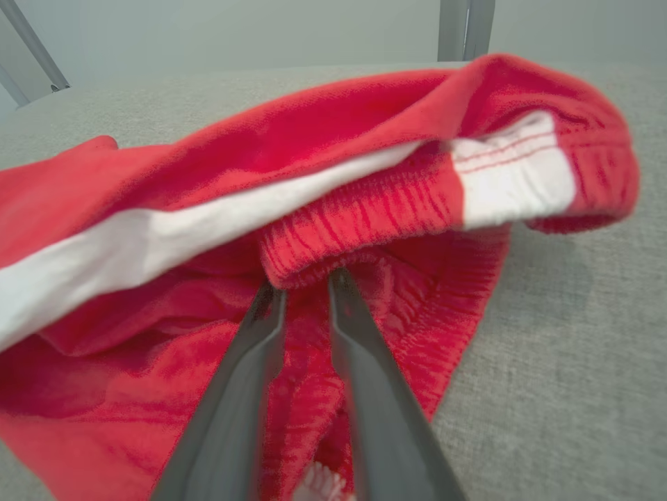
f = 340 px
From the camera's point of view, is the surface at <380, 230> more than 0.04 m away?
yes

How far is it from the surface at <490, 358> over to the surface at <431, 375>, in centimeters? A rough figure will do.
2 cm

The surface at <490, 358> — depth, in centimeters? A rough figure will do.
11 cm

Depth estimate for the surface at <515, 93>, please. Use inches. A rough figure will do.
4 in

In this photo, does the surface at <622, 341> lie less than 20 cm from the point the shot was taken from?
yes

